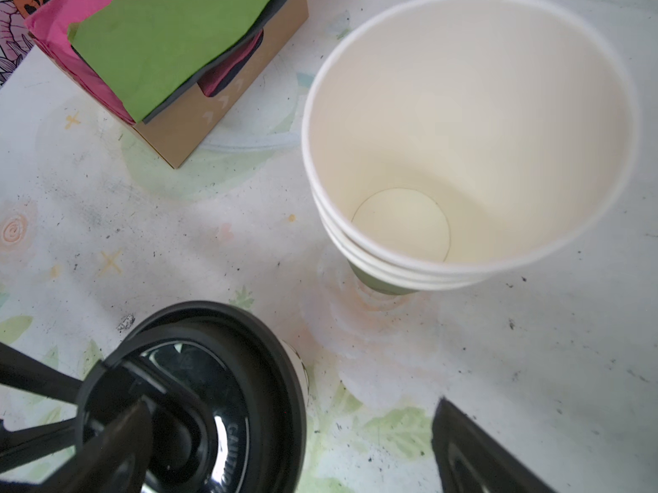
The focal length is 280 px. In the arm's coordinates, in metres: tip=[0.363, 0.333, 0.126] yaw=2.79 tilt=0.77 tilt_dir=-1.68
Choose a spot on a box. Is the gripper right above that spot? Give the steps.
Box: pixel (180, 127)
Where the gripper would land: (294, 411)
Gap right in the picture: about -0.118 m
Gap up in the picture: about 0.195 m
Picture right, in the arm's axes = (cos(yaw), sin(yaw)) = (cos(2.79), sin(2.79)) = (-0.939, 0.344)
Picture up, in the arm's axes = (-sin(yaw), cos(yaw)) = (-0.344, -0.939)
Move = gap right * picture right + gap up * picture up = -0.118 * (-0.939, 0.344) + 0.195 * (-0.344, -0.939) = (0.044, -0.224) m
New position = tip + move = (0.363, 0.333) + (0.044, -0.224) = (0.407, 0.109) m
Distance to move = sqrt(0.044^2 + (-0.224)^2) = 0.228 m
Lined up (within 0.02 m)? 0.228 >= 0.02, so no
